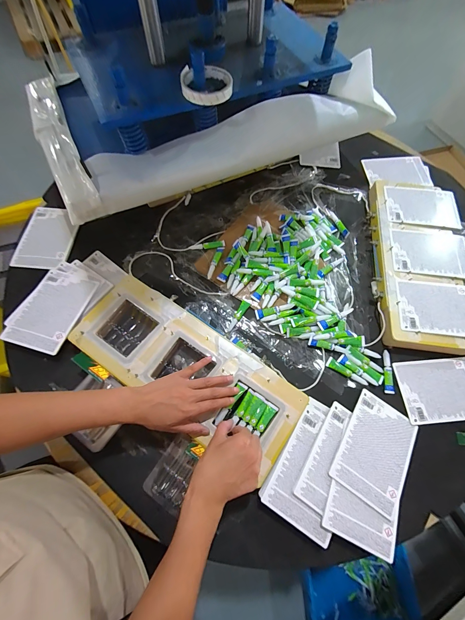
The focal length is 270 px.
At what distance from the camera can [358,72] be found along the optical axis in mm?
543

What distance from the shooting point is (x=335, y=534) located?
39.0 cm

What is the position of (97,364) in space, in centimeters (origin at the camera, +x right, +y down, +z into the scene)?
(-23.9, 9.8, 47.9)

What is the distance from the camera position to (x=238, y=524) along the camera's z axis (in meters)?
0.42

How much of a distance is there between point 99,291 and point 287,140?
0.49 metres

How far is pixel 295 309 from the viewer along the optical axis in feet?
1.81

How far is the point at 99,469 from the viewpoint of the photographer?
448 mm

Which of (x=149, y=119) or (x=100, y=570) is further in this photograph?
(x=149, y=119)

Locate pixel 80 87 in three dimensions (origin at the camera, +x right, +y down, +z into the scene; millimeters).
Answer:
(-325, -475, 597)

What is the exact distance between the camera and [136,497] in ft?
1.44

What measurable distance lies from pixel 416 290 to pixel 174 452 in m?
0.56

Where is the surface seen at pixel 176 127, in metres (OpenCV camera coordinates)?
(-0.102, -0.335, 0.506)

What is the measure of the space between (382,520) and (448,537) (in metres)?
0.99

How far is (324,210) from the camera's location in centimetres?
67.5

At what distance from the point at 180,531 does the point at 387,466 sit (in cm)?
34.3

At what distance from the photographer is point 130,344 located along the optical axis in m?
0.51

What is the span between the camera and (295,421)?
45.1cm

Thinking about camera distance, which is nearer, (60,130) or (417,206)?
(60,130)

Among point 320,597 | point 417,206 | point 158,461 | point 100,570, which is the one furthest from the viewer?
point 320,597

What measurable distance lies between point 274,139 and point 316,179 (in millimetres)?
234

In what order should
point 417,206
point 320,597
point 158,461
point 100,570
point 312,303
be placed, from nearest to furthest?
point 100,570
point 158,461
point 312,303
point 417,206
point 320,597

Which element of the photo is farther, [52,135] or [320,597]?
[320,597]

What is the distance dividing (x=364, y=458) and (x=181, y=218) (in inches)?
24.49
